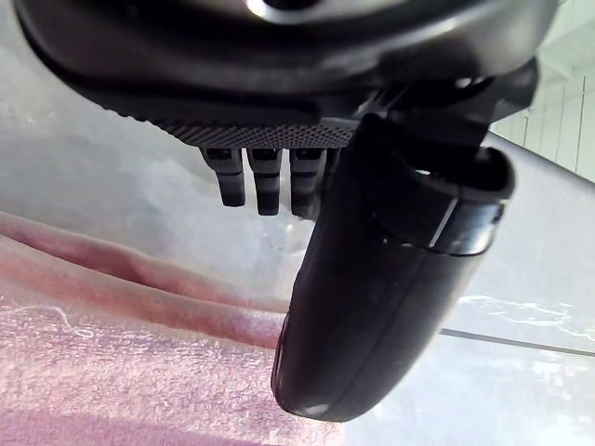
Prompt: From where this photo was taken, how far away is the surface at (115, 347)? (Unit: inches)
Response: 5.8

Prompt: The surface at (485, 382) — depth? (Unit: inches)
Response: 12.8

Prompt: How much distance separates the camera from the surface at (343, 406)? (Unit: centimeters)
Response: 7.6

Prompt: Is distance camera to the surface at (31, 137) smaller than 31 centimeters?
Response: yes

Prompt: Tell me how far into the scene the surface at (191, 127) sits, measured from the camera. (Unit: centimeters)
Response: 6.3

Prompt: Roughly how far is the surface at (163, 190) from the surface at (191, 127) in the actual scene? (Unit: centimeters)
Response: 17.3

